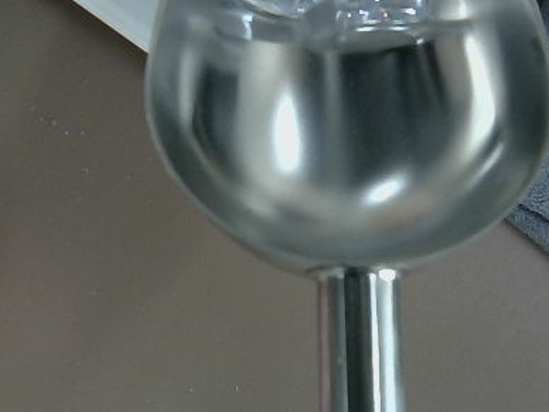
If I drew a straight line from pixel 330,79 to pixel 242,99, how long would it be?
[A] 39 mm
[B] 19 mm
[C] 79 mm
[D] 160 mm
[B] 19 mm

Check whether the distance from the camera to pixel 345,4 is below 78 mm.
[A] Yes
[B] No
[B] No

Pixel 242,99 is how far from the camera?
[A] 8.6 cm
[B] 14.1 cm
[B] 14.1 cm

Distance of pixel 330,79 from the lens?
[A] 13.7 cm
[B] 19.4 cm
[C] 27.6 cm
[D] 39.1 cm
[A] 13.7 cm

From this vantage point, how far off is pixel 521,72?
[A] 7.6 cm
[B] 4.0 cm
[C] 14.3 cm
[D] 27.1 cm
[C] 14.3 cm

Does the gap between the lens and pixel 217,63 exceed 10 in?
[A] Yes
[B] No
[B] No

